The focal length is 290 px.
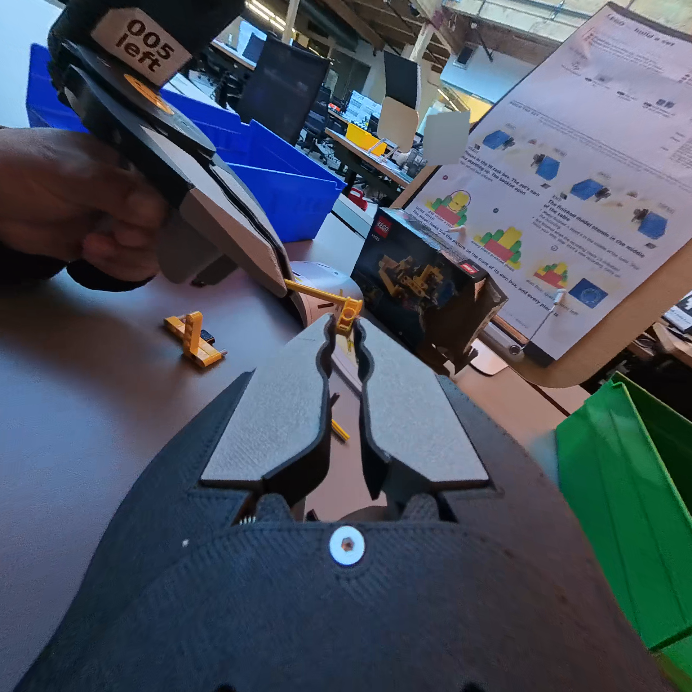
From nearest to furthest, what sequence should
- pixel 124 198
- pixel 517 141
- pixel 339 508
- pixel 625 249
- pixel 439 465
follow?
1. pixel 439 465
2. pixel 124 198
3. pixel 339 508
4. pixel 625 249
5. pixel 517 141

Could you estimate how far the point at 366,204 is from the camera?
3.175m

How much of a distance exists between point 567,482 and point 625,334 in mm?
176

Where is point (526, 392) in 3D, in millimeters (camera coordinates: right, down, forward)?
(274, 70, 441)

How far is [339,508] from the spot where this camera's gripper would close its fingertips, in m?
0.128

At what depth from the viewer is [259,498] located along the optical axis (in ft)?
0.204

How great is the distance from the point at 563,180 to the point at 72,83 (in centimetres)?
46.4

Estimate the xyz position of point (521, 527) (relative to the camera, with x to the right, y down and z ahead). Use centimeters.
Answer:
(3.4, 3.5, 5.6)

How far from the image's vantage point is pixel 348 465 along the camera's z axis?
21.9cm

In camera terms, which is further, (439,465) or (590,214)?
(590,214)

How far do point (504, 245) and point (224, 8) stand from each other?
13.86 inches

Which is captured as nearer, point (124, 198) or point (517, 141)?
point (124, 198)

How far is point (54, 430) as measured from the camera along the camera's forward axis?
0.511 feet

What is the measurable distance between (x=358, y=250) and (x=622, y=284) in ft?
1.286

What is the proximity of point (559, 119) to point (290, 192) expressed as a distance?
0.361m

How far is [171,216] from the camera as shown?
16.0 cm

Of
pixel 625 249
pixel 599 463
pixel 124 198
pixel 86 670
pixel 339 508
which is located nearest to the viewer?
pixel 86 670

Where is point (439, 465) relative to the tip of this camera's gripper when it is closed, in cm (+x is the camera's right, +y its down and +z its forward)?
(2.2, 4.2, -8.5)

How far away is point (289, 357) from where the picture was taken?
0.103m

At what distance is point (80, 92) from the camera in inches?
5.18

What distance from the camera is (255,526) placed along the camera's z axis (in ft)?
0.171

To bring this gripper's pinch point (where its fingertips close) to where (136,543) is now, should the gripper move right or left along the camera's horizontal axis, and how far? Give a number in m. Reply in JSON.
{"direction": "left", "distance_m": 0.038}

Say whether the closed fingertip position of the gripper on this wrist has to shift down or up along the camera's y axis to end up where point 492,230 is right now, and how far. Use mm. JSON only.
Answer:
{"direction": "up", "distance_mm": 138}

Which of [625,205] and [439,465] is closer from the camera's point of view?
[439,465]

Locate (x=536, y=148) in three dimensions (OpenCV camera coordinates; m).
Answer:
(0.247, -0.255, 0.376)

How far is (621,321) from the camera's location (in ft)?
1.070

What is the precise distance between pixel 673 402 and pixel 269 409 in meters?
2.226
